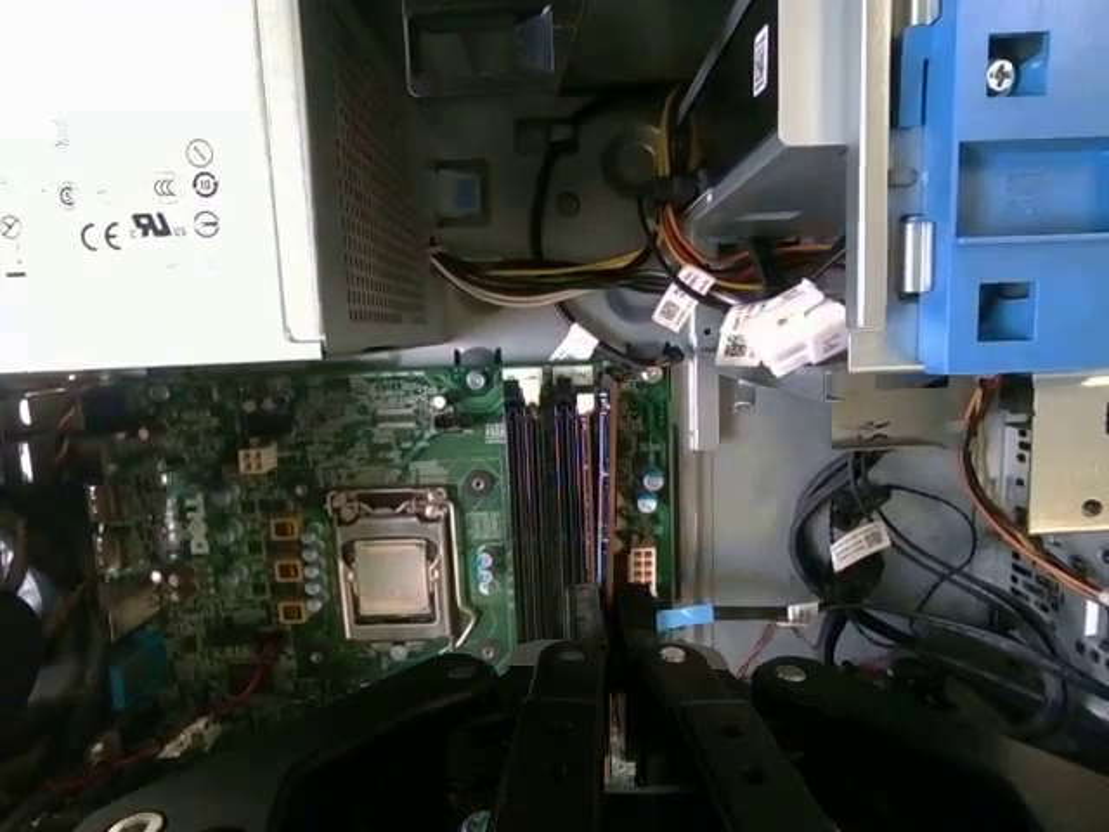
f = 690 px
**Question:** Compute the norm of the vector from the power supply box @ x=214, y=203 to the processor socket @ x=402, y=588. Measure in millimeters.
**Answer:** Approximately 192 millimeters.

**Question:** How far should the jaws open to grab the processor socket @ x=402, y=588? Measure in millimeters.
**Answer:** Approximately 47 millimeters.

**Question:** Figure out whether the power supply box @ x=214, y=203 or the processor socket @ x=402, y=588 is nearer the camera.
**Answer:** The power supply box.

